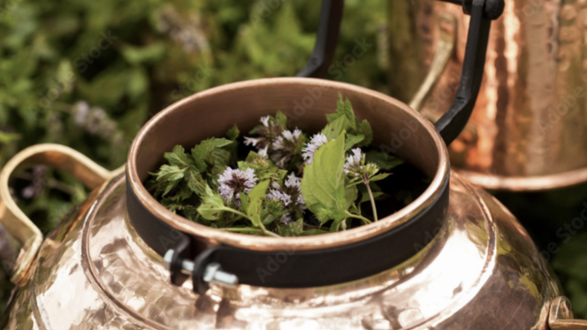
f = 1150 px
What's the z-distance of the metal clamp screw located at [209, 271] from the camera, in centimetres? The camera is 68.0cm from the metal clamp screw located at [209, 271].
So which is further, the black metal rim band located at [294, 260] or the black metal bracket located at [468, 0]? That would be the black metal bracket.
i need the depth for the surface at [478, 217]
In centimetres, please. 77.4cm or so.
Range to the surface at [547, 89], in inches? Estimated at 38.8in.
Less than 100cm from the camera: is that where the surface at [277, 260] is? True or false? true
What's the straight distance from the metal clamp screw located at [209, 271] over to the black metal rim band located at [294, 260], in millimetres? About 51mm apart.
